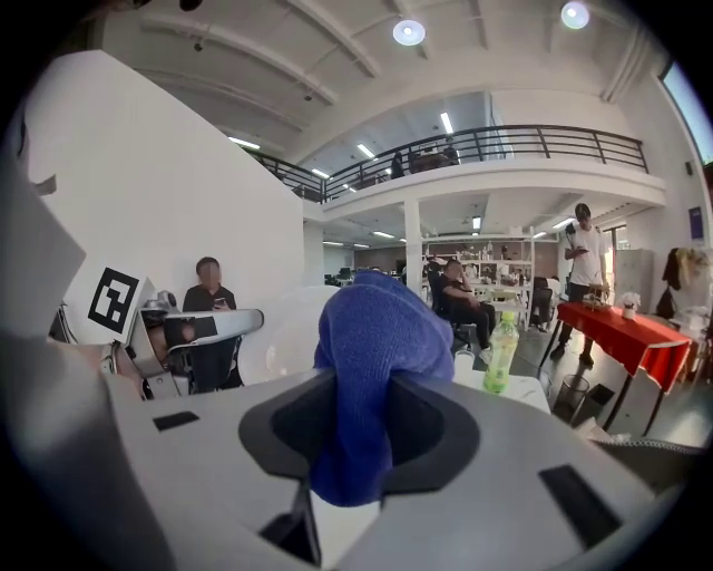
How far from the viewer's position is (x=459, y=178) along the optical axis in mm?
2365

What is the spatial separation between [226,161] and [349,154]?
5.730 meters

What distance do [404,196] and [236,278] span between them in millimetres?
3078

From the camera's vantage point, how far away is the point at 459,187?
2.405 metres

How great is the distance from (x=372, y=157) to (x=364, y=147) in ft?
8.290

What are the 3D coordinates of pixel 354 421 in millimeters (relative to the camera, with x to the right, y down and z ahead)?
(-3, 80, 84)

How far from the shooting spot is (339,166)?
628.2 centimetres

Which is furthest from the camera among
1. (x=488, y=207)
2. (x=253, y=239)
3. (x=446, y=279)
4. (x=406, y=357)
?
(x=488, y=207)

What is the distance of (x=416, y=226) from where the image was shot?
295.0 centimetres

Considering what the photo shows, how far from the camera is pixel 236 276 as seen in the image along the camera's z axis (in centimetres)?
148.9

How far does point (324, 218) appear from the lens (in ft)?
14.054

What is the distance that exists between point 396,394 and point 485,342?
2402 millimetres

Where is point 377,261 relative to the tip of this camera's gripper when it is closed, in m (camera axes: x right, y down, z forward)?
(0.864, -1.286, 8.330)

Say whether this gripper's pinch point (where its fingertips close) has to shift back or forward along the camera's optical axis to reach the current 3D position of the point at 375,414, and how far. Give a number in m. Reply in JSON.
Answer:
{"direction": "back", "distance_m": 0.021}

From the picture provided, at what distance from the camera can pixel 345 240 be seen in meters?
6.866

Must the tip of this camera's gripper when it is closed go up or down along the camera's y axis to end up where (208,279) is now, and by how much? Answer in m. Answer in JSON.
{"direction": "up", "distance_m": 0.106}

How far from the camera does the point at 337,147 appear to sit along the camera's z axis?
506.6 cm

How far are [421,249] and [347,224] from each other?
2.853m

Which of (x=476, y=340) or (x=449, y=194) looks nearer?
(x=476, y=340)

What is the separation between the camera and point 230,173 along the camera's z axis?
1315mm

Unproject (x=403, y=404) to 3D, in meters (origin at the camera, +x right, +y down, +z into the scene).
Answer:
(0.025, 0.067, 0.082)

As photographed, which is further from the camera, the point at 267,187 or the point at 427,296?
the point at 427,296

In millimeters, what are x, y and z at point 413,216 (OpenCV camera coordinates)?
(1006, -1294, 2945)

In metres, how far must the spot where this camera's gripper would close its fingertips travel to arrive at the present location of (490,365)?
0.446

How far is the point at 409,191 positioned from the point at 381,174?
136.0cm

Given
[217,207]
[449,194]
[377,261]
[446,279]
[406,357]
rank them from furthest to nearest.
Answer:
[377,261], [449,194], [446,279], [217,207], [406,357]

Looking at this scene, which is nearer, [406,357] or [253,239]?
[406,357]
